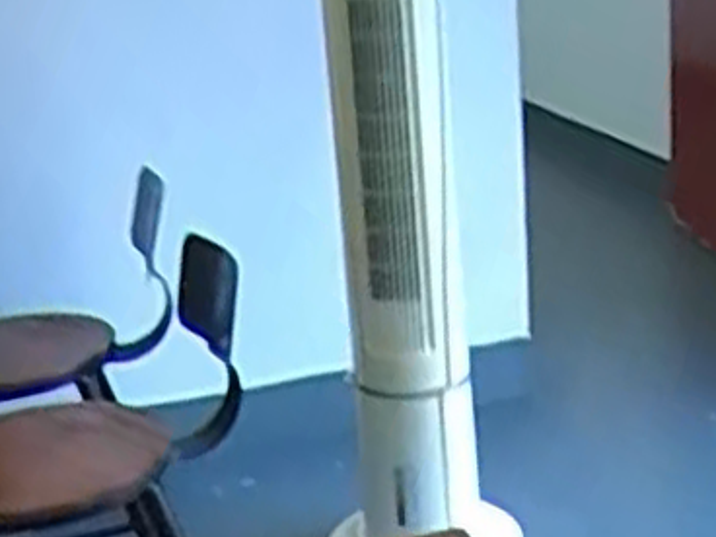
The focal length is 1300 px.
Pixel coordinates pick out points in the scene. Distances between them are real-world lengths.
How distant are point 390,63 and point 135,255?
561 millimetres

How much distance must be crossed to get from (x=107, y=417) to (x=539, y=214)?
4.542 ft

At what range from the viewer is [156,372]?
6.725 ft

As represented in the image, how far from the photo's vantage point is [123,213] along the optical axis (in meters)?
2.07

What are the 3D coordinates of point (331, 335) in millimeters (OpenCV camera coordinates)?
(-39, 102, 1991)

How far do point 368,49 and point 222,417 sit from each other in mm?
583

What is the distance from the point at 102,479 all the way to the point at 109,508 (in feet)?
0.13

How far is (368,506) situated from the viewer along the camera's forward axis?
2064 millimetres

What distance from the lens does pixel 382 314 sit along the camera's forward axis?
6.079 ft

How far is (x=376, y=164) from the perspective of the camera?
1.76 m

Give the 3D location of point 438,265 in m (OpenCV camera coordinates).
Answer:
(0.118, -0.004, 1.894)

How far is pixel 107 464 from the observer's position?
1.78 m

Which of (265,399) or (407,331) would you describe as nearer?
(407,331)

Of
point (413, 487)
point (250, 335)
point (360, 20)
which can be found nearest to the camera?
point (360, 20)

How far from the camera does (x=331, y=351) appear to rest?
199.6 cm

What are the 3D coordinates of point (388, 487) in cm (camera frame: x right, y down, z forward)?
(4.5, 33.1, 196.1)

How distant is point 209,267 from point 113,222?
1.319 ft

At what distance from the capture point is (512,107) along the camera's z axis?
235.7cm

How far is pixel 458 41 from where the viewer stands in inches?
95.74

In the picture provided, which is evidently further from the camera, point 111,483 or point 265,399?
point 265,399

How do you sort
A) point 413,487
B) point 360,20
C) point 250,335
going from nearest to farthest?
point 360,20 < point 413,487 < point 250,335

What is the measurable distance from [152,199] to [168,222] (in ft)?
0.17
